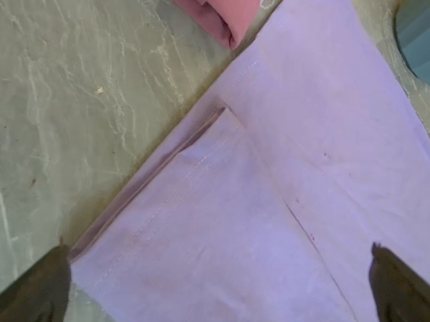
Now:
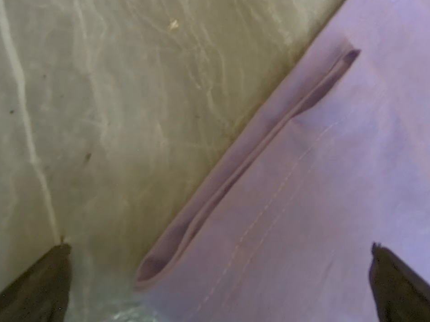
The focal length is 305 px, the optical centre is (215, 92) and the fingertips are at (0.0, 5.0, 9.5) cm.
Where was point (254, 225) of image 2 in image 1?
[149, 225]
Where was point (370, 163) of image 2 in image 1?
[232, 182]
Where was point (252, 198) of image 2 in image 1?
[147, 206]
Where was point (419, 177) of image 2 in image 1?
[264, 190]
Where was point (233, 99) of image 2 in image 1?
[140, 140]
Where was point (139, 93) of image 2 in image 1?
[73, 137]
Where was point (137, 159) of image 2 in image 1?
[69, 182]
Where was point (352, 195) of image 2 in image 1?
[219, 203]
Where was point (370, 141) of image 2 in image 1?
[232, 167]
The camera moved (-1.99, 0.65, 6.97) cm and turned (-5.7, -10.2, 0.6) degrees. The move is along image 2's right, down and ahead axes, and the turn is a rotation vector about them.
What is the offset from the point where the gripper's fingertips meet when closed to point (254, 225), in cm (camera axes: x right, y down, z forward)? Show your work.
Same point in image 1: (149, 225)
Lens distortion: small
With the camera's turn undone = (149, 225) rotated by (5.7, 10.2, -0.6) degrees = (207, 188)
Parallax in x = 207 − 254 = -47 px
Pixels from centre = 207 − 215 = -8 px
Depth = (focal length × move right − pixels from centre × move ahead) / parallax = (305 × (-1.99) − (-8) × 6.97) / (-47) = (-606.95 − (-55.76)) / (-47) = -551.19 / (-47) = 11.7 cm
Right of the camera ≈ 1.5 cm
Down from the camera ≈ 4.8 cm
Offset = (right, down, depth) − fingertips = (1.5, 4.8, 11.7) − (0.0, 5.0, 9.5) = (1.5, -0.2, 2.2) cm
Would the fingertips close on that exact spot? no
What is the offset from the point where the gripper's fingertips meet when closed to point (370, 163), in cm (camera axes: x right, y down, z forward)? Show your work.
Same point in image 1: (232, 182)
Lens distortion: small
With the camera's turn undone = (232, 182) rotated by (5.7, 10.2, -0.6) degrees = (287, 151)
Parallax in x = 287 − 370 = -83 px
Pixels from centre = 287 − 215 = 72 px
Depth = (focal length × move right − pixels from centre × move ahead) / parallax = (305 × (-1.99) − 72 × 6.97) / (-83) = (-606.95 − 501.84) / (-83) = -1108.79 / (-83) = 13.4 cm
Right of the camera ≈ 6.8 cm
Down from the camera ≈ 2.9 cm
Offset = (right, down, depth) − fingertips = (6.8, 2.9, 13.4) − (0.0, 5.0, 9.5) = (6.8, -2.1, 3.9) cm
Would the fingertips close on that exact spot? no
